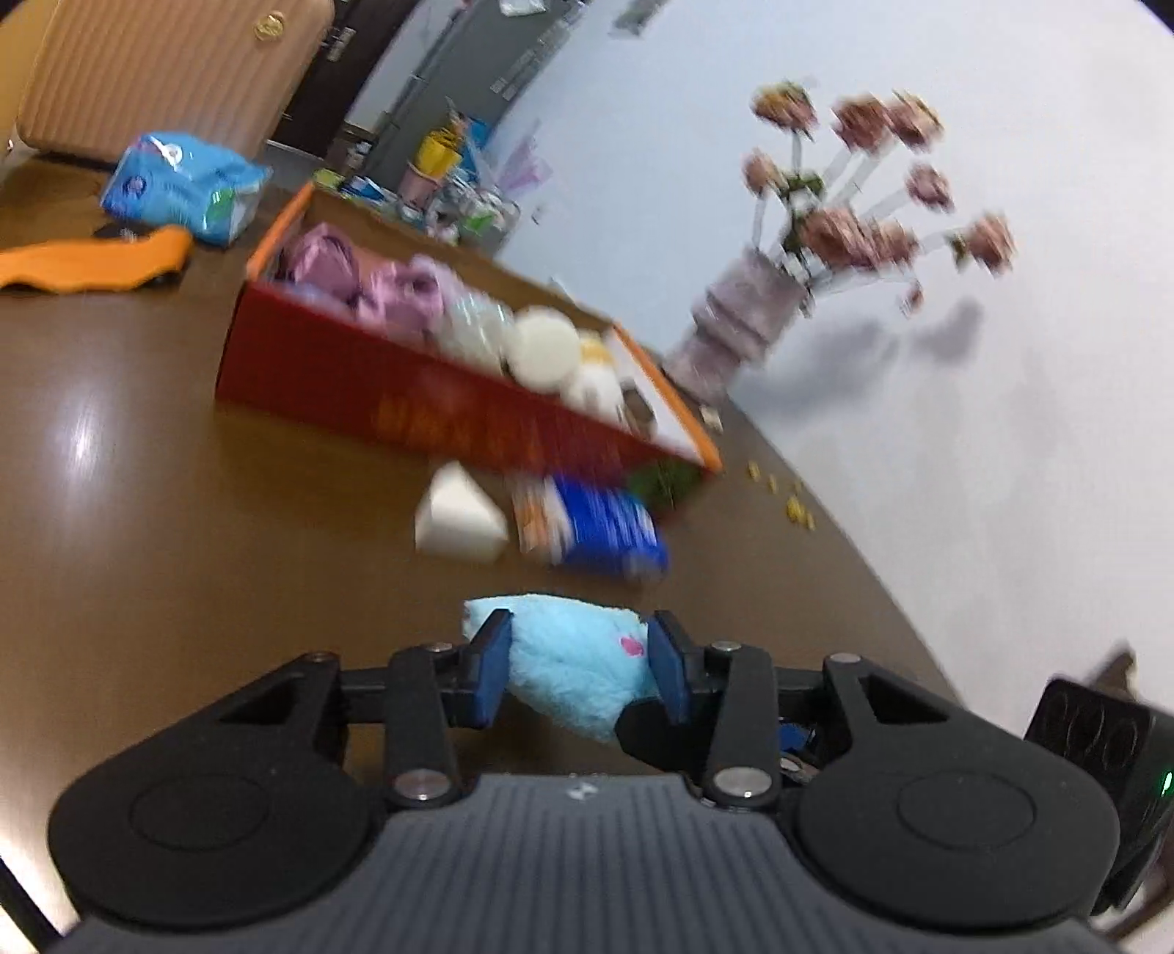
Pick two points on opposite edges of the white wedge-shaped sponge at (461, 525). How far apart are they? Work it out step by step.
Physical size ≈ 4.3 cm
Opposite edges: (455, 558), (471, 477)
Size in pixels = √((471 - 455)² + (558 - 477)²) = 83 px
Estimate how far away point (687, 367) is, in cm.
79.5
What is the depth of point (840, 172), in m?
0.883
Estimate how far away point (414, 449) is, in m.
0.291
